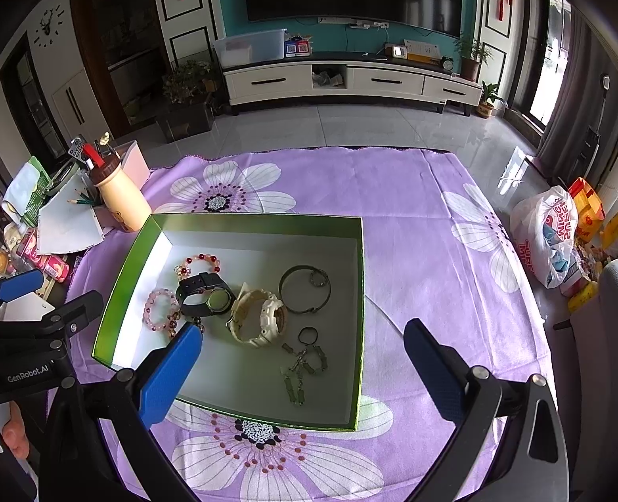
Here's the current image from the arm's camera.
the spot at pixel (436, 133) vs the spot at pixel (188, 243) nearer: The spot at pixel (188, 243).
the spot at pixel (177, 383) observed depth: 8 cm.
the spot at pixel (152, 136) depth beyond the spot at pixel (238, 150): 32 cm.
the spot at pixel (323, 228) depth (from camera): 27 cm.
